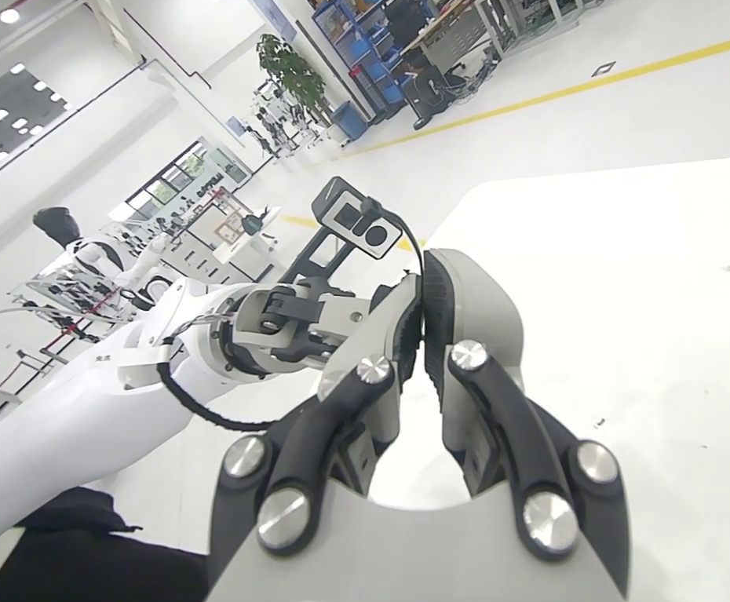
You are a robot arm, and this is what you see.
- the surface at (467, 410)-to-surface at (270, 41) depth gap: 4.7 metres
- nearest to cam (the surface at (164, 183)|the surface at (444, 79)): The surface at (444, 79)
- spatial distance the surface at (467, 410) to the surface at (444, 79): 4.3 metres
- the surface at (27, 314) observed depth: 5.1 metres
